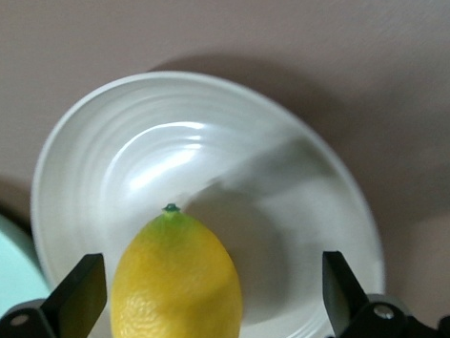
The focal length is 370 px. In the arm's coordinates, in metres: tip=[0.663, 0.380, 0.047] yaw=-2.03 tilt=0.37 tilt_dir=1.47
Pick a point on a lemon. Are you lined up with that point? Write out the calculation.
Lemon: at (174, 293)
Spot straight below the gripper: (215, 257)
Error right in the picture ≈ -0.009 m
Error up in the picture ≈ -0.006 m
Picture right, in the arm's axes = (cos(yaw), sin(yaw)) = (cos(-2.03), sin(-2.03)) = (-0.443, -0.896)
Picture up, in the arm's axes = (-sin(yaw), cos(yaw)) = (0.896, -0.443)
Move = error right · picture right + error up · picture up = -0.009 · (-0.443, -0.896) + (-0.006) · (0.896, -0.443) = (-0.001, 0.011) m
Goal = tip + move = (0.663, 0.380) + (-0.001, 0.011) = (0.662, 0.391) m
Length of the move = √((-0.001)² + 0.011²) = 0.011 m
Lined up (within 0.02 m)? 0.011 < 0.02, so yes
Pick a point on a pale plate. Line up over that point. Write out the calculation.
Pale plate: at (194, 140)
Spot straight below the gripper: (215, 257)
Error right in the picture ≈ -0.025 m
Error up in the picture ≈ 0.042 m
Picture right, in the arm's axes = (cos(yaw), sin(yaw)) = (cos(-2.03), sin(-2.03)) = (-0.443, -0.896)
Picture up, in the arm's axes = (-sin(yaw), cos(yaw)) = (0.896, -0.443)
Move = error right · picture right + error up · picture up = -0.025 · (-0.443, -0.896) + 0.042 · (0.896, -0.443) = (0.049, 0.004) m
Goal = tip + move = (0.663, 0.380) + (0.049, 0.004) = (0.712, 0.384) m
Length of the move = √(0.049² + 0.004²) = 0.049 m
Lined up to begin with (within 0.02 m)? 0.049 ≥ 0.02, so no
